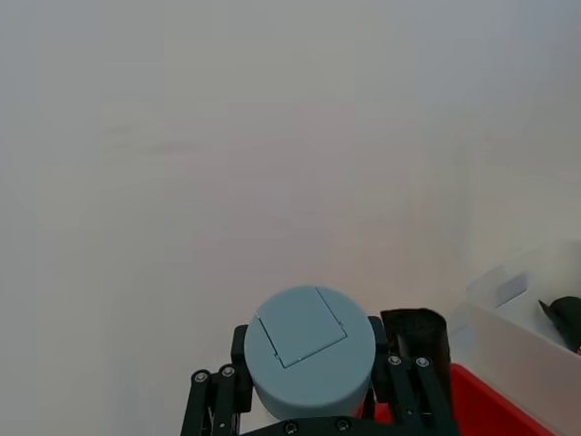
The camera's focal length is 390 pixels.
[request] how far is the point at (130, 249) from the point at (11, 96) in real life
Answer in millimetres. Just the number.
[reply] 150
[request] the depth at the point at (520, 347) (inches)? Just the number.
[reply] 15.3
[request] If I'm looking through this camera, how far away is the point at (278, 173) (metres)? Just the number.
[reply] 0.393
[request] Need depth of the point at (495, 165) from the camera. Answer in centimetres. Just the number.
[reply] 51.4
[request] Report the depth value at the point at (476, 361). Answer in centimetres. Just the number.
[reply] 46.2
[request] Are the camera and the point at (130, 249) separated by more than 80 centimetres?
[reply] no
